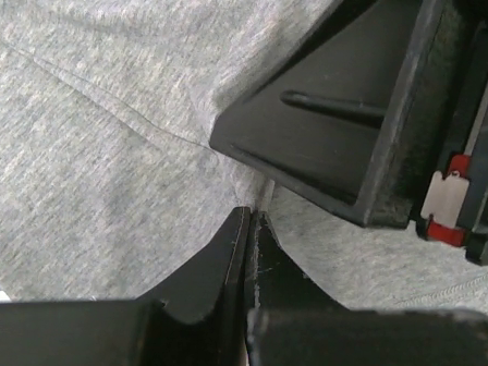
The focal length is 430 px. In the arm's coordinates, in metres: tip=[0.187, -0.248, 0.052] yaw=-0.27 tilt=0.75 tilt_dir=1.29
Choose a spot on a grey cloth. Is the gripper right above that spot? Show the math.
Grey cloth: at (82, 48)
Going straight down, the gripper lands at: (252, 202)
Offset right in the image: about -0.071 m
Offset up in the image: about 0.063 m
Image right, in the arm's axes = (cos(yaw), sin(yaw)) = (cos(-0.27), sin(-0.27)) = (0.964, -0.267)
Image up, in the arm's axes = (-sin(yaw), cos(yaw)) = (0.267, 0.964)
Move = offset right * image right + offset up * image up = -0.071 * (0.964, -0.267) + 0.063 * (0.267, 0.964) = (-0.052, 0.080) m
Target = tip + move = (0.187, -0.248) + (-0.052, 0.080) = (0.135, -0.168) m
Distance to move = sqrt((-0.052)^2 + 0.080^2) = 0.095 m
Lined up (within 0.02 m)? 0.095 >= 0.02, so no
